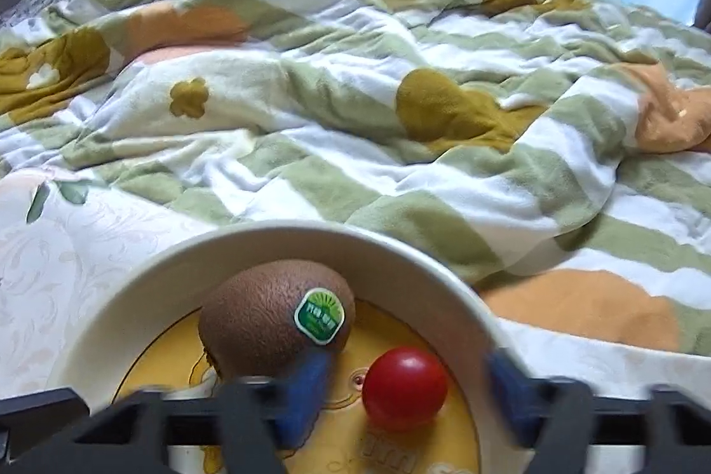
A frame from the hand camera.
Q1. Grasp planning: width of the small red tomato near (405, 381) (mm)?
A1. Around 31 millimeters, I'd say.

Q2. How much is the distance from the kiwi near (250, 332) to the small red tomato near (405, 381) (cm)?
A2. roughly 5.8 centimeters

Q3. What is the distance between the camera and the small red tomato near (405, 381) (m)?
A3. About 0.163 meters.

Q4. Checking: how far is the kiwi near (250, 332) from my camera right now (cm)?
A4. I'd say 16.2 centimeters.

